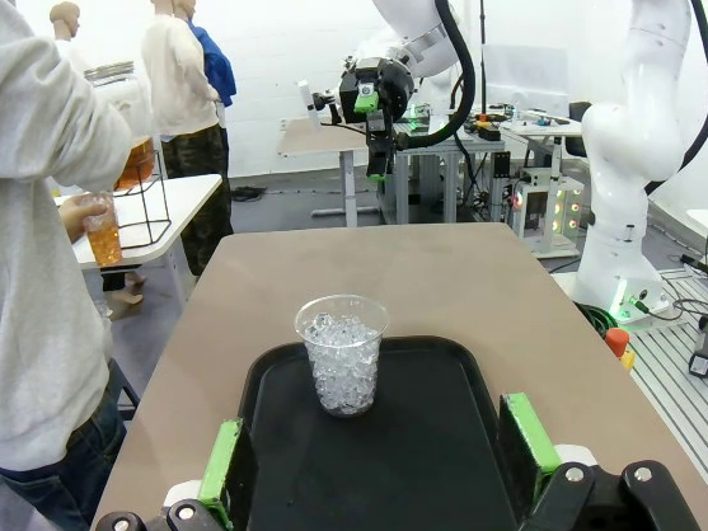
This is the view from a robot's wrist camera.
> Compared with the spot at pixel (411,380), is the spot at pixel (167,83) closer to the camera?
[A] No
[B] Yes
A
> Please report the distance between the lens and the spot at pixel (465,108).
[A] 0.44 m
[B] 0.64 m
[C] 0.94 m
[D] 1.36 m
B
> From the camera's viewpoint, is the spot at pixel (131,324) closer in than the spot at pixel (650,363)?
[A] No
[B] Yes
A
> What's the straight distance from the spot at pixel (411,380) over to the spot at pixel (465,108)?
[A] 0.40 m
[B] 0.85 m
A
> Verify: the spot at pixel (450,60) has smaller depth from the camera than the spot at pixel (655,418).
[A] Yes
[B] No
B
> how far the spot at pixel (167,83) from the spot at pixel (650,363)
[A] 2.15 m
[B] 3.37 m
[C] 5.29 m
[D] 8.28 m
A
